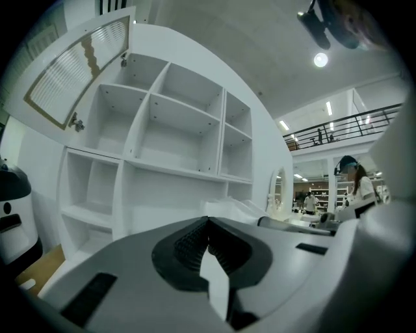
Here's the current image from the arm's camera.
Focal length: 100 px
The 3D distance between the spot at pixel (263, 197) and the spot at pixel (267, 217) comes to 118.0 centimeters.
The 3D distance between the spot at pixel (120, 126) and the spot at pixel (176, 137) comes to 38.7 centimeters.
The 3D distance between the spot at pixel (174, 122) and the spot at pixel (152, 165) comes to 36.5 centimeters.
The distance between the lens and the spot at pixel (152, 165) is 34.7 centimeters.
